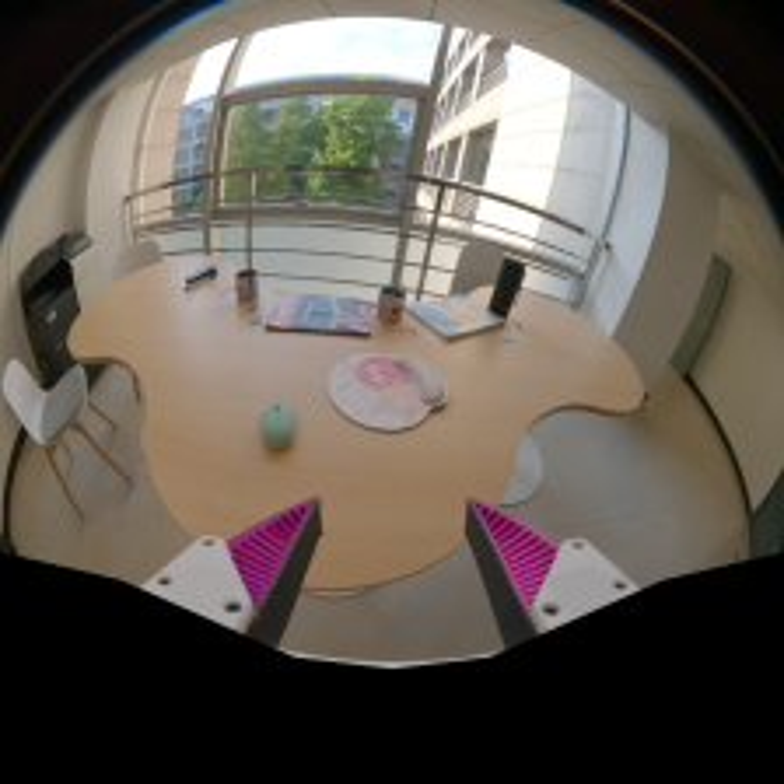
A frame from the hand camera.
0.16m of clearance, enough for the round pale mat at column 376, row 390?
no

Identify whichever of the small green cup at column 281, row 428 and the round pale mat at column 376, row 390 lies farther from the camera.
the round pale mat

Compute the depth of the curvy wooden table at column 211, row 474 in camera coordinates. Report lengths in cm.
about 41.2cm

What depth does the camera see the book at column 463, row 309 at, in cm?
about 96.3cm

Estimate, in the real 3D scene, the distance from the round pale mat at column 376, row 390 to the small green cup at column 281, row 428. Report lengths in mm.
about 217mm

